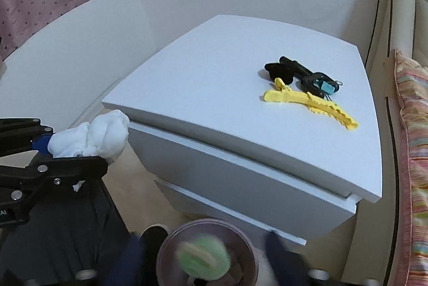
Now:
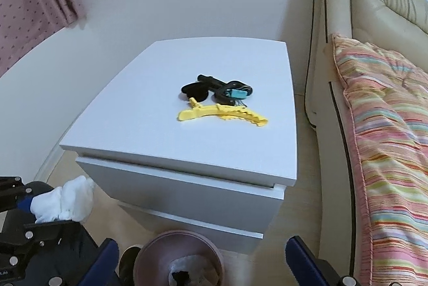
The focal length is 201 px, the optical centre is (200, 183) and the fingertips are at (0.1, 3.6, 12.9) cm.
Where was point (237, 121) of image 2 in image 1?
[326, 118]
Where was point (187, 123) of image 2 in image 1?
[271, 106]
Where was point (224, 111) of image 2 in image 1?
[316, 103]
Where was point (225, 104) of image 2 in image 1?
[316, 95]
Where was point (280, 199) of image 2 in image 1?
[350, 212]
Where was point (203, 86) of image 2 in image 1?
[288, 69]
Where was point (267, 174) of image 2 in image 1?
[348, 181]
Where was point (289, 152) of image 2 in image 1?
[374, 164]
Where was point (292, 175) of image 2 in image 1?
[377, 191]
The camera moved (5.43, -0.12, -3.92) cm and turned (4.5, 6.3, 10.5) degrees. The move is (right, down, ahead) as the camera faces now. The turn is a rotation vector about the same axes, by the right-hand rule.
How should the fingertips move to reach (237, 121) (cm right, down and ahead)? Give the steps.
Same point in image 1: (326, 118)
Lens distortion: too large to triangulate
Estimated depth ~ 23.2 cm
Right of the camera ~ 4.4 cm
Down from the camera ~ -7.4 cm
From the fingertips = (right, down, depth) - fingertips = (4.4, -7.4, 23.2) - (0.1, 3.6, 12.9) = (4.3, -11.0, 10.3) cm
If I closed now, would that point be between the fingertips? no
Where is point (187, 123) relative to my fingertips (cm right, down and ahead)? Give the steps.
Same point in image 1: (271, 106)
Lens distortion: too large to triangulate
Estimated depth ~ 24.1 cm
Right of the camera ~ -1.7 cm
Down from the camera ~ -7.4 cm
From the fingertips = (right, down, depth) - fingertips = (-1.7, -7.4, 24.1) - (0.1, 3.6, 12.9) = (-1.8, -11.0, 11.2) cm
If I closed now, would that point be between the fingertips? no
